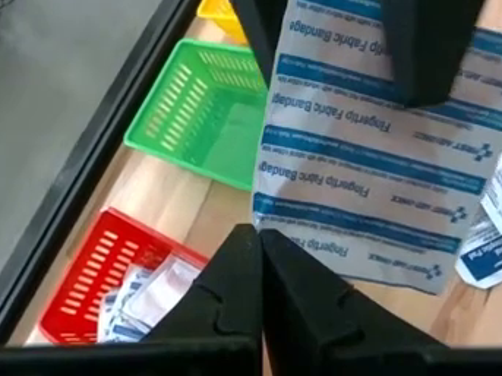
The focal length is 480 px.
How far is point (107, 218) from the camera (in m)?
0.40
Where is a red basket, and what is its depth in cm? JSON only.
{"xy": [123, 243], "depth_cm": 41.4}
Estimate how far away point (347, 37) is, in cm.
10.2
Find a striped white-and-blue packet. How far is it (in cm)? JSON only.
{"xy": [373, 168], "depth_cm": 11.1}
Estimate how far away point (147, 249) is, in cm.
42.1
